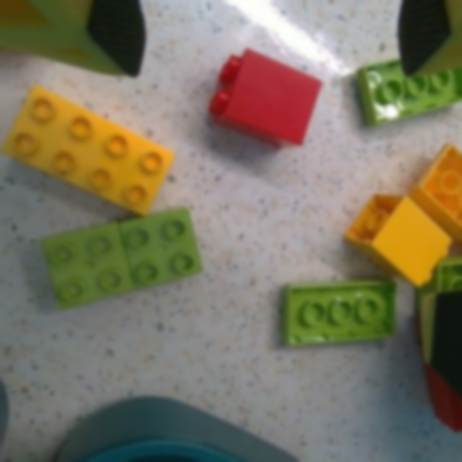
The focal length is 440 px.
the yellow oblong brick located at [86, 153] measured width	0.031 meters
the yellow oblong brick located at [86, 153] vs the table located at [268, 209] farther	the table
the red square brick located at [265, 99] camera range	0.195 meters
